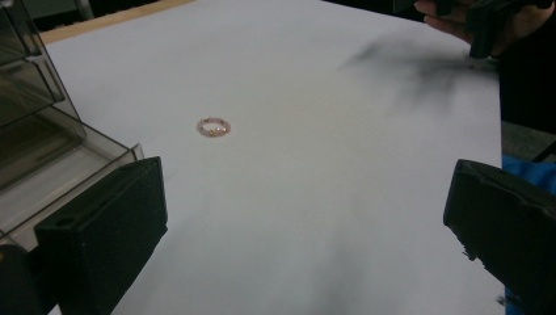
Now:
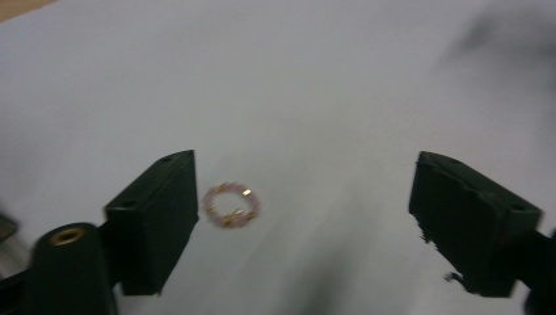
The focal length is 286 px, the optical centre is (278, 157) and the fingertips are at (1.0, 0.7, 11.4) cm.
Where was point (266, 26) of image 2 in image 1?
[235, 44]
